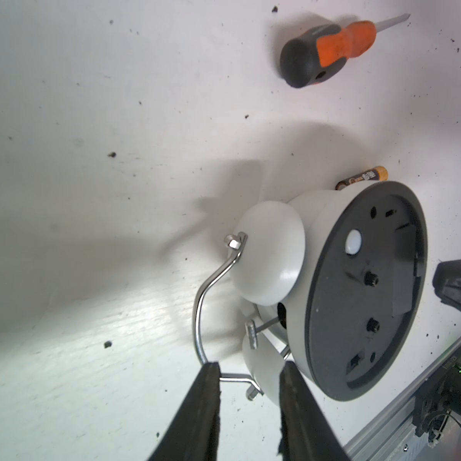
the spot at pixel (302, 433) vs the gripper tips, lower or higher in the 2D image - lower
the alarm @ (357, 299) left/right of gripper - right
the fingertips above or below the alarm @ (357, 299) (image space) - below
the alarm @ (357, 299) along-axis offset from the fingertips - 2 in
